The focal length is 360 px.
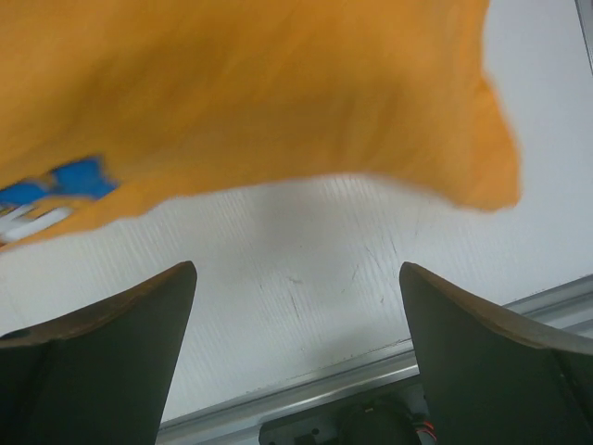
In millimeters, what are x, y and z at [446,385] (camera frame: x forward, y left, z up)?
(102, -43, -45)

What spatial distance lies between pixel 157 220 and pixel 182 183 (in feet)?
0.13

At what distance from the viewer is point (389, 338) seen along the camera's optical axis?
31.3cm

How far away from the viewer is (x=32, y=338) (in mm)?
71

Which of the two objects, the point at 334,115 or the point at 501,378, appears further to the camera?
the point at 334,115

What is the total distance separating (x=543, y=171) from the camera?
0.29 meters

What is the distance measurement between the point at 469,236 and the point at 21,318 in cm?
39.3

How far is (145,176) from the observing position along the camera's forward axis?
0.28 meters

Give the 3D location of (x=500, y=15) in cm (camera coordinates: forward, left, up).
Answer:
(27.8, -16.2, 16.7)

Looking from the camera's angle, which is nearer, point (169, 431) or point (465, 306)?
point (465, 306)

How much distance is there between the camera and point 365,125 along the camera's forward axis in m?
0.28

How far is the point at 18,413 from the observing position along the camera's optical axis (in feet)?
0.20

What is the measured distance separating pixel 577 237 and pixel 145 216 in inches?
14.36

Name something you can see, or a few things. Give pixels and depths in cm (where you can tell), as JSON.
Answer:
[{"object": "rail", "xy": [325, 394], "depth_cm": 31.3}, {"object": "pillowcase", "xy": [232, 94]}]

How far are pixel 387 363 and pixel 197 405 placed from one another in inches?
6.86

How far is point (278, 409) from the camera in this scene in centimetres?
31.5

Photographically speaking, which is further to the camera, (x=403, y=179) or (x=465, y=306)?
(x=403, y=179)

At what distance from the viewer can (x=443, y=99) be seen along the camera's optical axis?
0.27 meters
